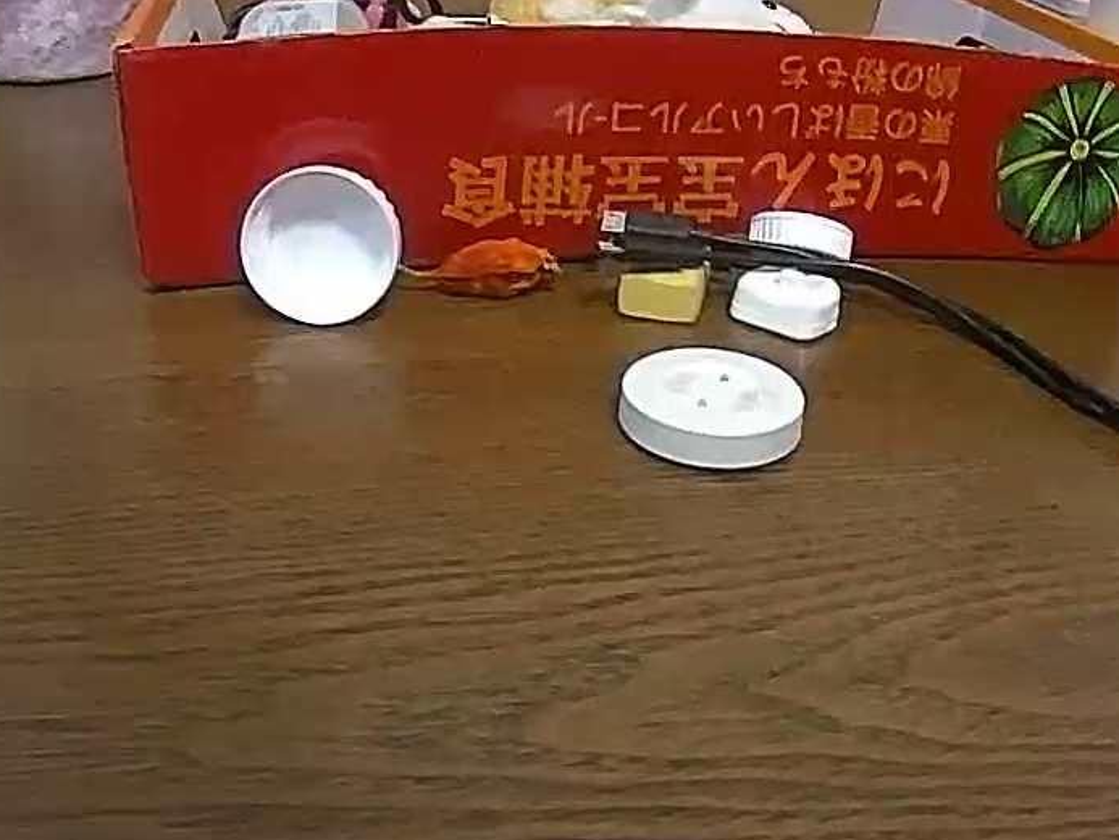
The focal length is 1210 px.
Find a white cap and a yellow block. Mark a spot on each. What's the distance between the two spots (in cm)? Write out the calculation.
White cap: pixel (317, 247), depth ~ 29.5 cm
Yellow block: pixel (664, 296), depth ~ 30.1 cm
Gap in the image plane ~ 8.9 cm
Depth gap = 30.1 - 29.5 = 0.6 cm
Total distance = sqrt(gap in the image plane**2 + depth gap**2) = sqrt(8.9**2 + 0.6**2) = 8.9 cm
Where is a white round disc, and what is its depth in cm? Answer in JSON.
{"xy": [712, 409], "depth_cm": 25.0}
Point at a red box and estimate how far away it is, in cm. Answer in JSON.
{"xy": [653, 172], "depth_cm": 31.9}
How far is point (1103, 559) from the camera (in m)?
0.226
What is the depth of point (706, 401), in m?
0.253
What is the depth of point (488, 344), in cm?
29.3
